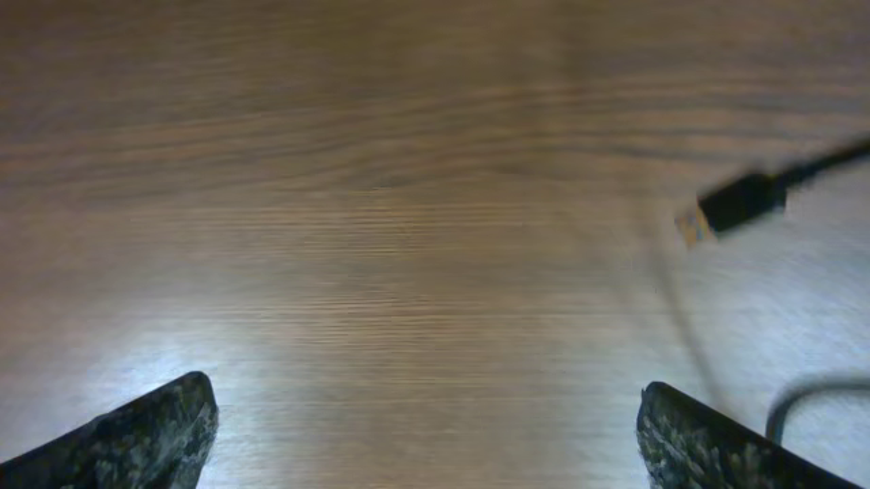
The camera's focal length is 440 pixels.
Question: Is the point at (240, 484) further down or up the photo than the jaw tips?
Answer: The point at (240, 484) is further down in the photo.

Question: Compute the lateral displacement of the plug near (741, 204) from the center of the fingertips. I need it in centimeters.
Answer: 13.5 cm to the right or so.

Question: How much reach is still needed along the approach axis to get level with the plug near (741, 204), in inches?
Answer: The plug near (741, 204) is 4.4 in ahead.

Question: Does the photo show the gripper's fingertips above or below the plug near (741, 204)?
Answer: In the photo, the gripper's fingertips are below the plug near (741, 204).

